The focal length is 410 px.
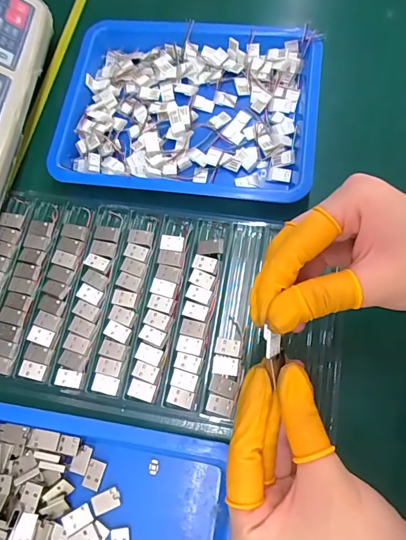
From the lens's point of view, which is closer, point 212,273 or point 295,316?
point 295,316

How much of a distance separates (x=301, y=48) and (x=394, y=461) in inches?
13.40

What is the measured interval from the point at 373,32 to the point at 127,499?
1.496 feet

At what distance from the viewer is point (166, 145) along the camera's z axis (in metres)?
0.359

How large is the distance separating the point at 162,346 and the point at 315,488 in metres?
0.149

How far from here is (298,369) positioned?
203 millimetres

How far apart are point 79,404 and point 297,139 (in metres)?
0.275

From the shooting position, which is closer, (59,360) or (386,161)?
(59,360)

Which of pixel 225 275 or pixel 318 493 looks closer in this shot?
pixel 318 493

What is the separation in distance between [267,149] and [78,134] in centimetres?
16.3

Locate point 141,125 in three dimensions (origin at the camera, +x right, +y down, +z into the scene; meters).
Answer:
(-0.054, -0.128, 0.364)

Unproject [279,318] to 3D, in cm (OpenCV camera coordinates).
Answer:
(3.6, 2.3, 19.2)

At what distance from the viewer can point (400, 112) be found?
36.8cm

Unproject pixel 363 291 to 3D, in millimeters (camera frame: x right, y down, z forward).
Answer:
(77, 10, 199)

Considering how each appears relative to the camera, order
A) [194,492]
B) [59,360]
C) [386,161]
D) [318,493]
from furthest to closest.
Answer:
[386,161]
[59,360]
[194,492]
[318,493]

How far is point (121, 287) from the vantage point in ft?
1.049

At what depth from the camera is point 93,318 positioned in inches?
12.41

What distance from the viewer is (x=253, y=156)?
348 mm

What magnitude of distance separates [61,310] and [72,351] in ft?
0.110

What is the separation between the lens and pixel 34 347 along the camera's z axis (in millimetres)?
310

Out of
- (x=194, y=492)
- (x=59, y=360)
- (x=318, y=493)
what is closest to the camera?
(x=318, y=493)

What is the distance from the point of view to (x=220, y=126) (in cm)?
36.2

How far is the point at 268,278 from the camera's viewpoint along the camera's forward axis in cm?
20.0
